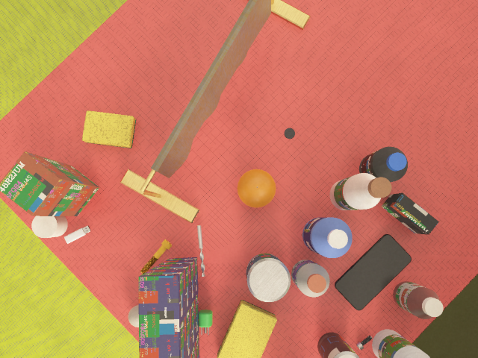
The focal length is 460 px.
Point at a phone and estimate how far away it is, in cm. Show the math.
Location: (373, 271)
Edges: (345, 298), (400, 245)
Size in pixels = √((400 − 345)² + (298 − 245)²) = 76 px
Real size ≈ 14.6 cm
Distance from the camera = focal length × real size ÷ size in pixels = 460 × 14.6 ÷ 76 = 88.4 cm
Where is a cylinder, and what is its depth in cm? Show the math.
Location: (49, 226)
Edges: (32, 227), (66, 227)
Size in pixels = 66 − 32 = 34 px
Real size ≈ 6.1 cm
Distance from the camera = focal length × real size ÷ size in pixels = 460 × 6.1 ÷ 34 = 82.5 cm
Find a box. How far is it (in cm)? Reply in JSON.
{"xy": [410, 214], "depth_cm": 83.2}
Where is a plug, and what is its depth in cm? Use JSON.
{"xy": [77, 234], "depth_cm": 88.9}
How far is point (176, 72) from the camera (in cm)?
92.4
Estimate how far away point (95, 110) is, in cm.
91.8
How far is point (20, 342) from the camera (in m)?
1.666
